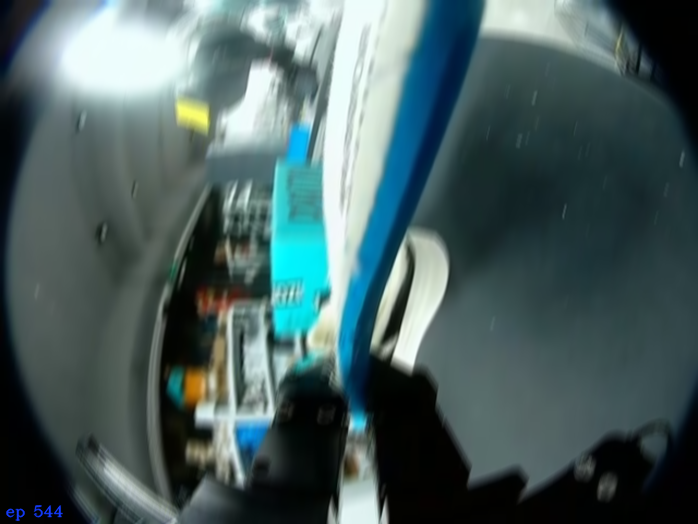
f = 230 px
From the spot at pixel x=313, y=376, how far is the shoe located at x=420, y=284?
0.149 m.
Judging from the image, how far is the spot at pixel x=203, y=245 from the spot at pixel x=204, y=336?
1.900 m.
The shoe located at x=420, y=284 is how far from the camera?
0.209 m.
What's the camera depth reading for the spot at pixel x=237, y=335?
2.112 m.
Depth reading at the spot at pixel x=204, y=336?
2.055 m.
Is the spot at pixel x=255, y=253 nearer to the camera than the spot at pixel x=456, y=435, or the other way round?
The spot at pixel x=456, y=435.
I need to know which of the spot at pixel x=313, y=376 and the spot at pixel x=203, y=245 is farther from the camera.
The spot at pixel x=203, y=245.
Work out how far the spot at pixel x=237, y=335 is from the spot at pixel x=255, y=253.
1.841 m.
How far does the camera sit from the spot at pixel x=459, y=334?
0.196 m.
